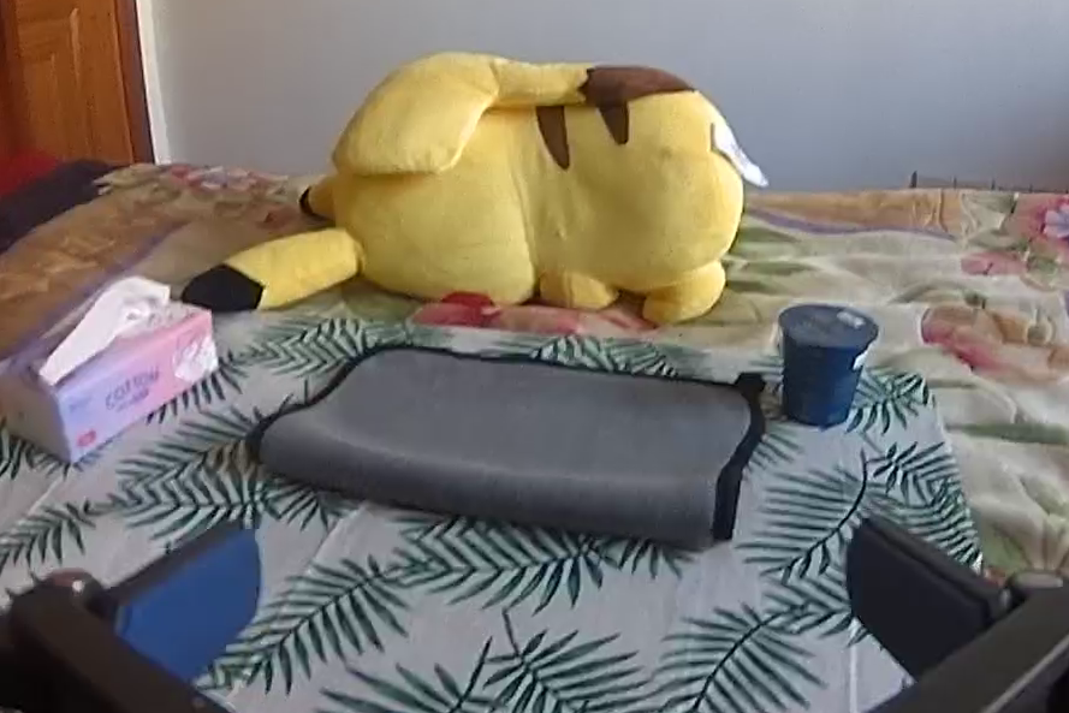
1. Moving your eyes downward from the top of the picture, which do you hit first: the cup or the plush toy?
the plush toy
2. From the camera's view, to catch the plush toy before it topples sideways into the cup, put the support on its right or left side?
right
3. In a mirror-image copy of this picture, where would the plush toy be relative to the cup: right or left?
right
